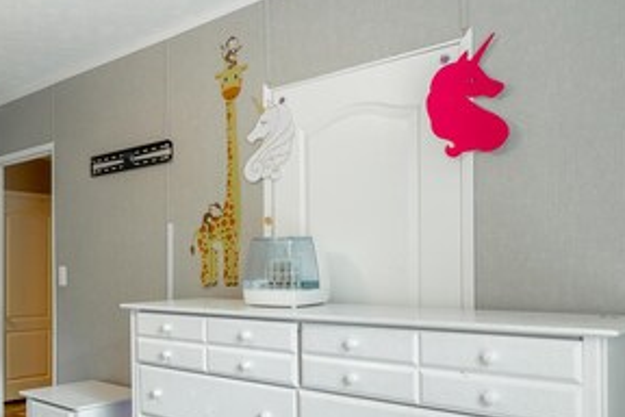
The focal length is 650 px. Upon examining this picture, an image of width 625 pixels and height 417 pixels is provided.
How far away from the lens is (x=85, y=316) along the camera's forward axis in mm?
3652

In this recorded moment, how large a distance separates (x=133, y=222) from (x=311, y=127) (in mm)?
1237

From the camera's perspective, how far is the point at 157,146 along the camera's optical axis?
3.33 metres

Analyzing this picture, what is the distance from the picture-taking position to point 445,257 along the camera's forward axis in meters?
2.43

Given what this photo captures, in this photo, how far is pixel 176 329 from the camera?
240 centimetres

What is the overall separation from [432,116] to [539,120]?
1.10 feet

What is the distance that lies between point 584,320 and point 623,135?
1.94 ft

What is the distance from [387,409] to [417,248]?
0.74 metres

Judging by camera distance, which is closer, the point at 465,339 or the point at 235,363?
the point at 465,339

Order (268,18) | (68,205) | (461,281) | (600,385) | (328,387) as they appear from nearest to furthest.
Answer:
(600,385) < (328,387) < (461,281) < (268,18) < (68,205)

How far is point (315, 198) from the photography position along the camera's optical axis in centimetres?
275

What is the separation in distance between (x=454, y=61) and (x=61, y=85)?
2509mm

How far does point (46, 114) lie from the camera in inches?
157

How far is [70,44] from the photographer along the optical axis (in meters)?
3.43

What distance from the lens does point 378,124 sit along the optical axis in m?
2.61

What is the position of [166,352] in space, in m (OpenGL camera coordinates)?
(-0.57, -0.56, -2.42)

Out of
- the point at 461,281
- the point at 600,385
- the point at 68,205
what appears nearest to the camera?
the point at 600,385

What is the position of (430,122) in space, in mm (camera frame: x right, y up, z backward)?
(392, 293, -2475)

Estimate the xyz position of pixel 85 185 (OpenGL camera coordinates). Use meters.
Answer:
(-1.36, 0.14, -3.73)

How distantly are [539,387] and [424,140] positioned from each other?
1056 mm

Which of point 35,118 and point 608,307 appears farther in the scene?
point 35,118

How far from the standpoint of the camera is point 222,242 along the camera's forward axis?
3.04 metres

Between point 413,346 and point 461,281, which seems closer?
point 413,346
